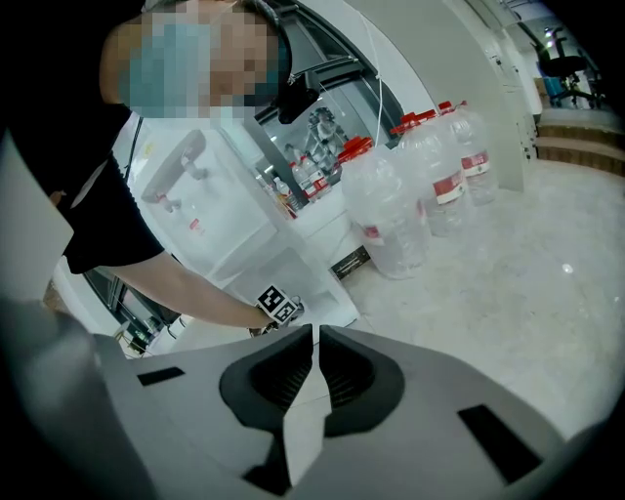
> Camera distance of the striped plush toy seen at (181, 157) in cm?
This image doesn't seem to have a striped plush toy in it.
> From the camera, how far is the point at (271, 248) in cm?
Approximately 36.1 cm
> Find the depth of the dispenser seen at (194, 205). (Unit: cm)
Approximately 30.7 cm
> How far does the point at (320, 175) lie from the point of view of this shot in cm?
Approximately 70.3 cm
